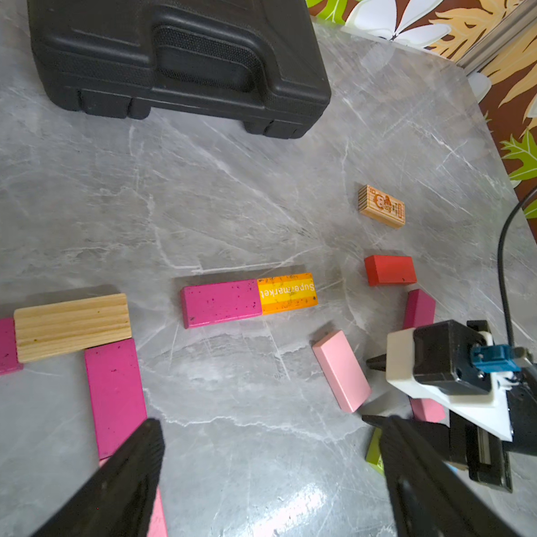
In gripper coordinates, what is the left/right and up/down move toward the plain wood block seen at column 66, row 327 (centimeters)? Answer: Shift 12.5 centimeters left and 2.6 centimeters down.
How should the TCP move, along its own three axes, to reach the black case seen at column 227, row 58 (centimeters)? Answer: Shift 3.8 centimeters left, 11.9 centimeters up and 24.2 centimeters forward.
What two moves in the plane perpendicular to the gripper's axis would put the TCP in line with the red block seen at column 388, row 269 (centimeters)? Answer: To center the red block seen at column 388, row 269 on the tool axis, the gripper moves 12.6 centimeters right and 6.3 centimeters down.
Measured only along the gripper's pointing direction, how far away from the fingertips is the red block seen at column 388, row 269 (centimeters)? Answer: 22.6 centimeters more.
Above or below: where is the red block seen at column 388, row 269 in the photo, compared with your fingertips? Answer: In the photo, the red block seen at column 388, row 269 is above the fingertips.
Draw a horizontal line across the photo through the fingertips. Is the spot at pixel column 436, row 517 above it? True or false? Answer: False.
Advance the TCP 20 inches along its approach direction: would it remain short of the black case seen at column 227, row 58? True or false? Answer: false
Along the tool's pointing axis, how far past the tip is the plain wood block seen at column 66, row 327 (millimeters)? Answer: 86 millimeters or so.
